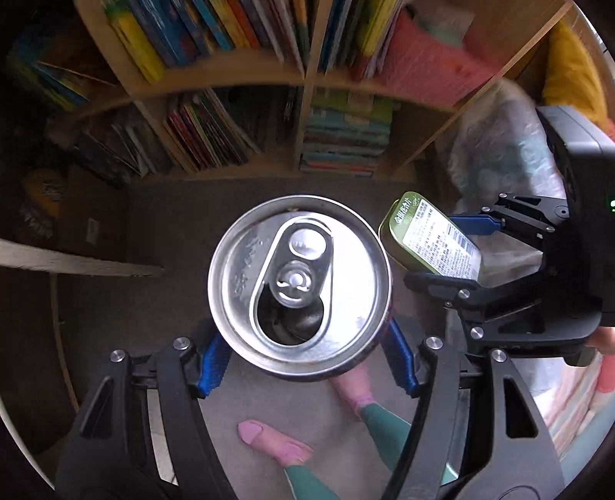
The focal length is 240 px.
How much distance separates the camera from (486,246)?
0.387m

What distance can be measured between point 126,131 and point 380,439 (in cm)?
83.3

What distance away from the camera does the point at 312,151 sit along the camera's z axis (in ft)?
1.776

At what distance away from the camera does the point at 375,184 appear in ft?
2.258

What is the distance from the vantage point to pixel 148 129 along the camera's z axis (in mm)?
385

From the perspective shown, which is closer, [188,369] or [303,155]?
[188,369]

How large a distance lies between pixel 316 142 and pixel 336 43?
0.271m

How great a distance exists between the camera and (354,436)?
1.817ft

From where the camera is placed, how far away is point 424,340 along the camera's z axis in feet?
0.247

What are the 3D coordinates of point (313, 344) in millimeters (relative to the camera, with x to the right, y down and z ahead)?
(2, 36, 78)

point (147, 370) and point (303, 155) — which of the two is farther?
point (303, 155)

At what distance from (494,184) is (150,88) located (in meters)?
0.656

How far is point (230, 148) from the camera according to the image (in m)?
0.549

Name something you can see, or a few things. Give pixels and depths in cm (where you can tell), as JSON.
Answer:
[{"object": "wooden bookshelf", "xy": [308, 77], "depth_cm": 28.9}, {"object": "patterned bag", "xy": [507, 154]}, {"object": "opened red drink can", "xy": [300, 285]}]

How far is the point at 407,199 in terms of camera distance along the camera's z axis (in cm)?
16.1

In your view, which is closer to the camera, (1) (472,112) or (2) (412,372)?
(2) (412,372)

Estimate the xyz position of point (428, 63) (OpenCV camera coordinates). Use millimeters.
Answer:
(169, -250, 228)

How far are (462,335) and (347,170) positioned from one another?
0.530 metres
